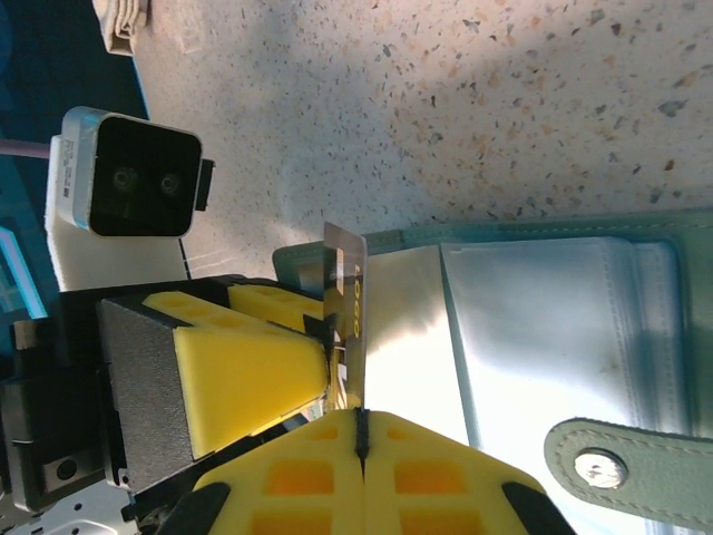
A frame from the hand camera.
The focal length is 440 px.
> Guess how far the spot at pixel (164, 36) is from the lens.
400 mm
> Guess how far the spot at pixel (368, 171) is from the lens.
188 mm
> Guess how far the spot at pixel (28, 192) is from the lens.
587 mm
